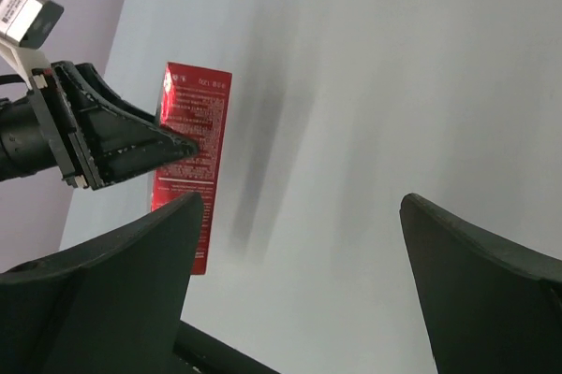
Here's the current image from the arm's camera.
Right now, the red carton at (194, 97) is 21.9 cm from the gripper tips.
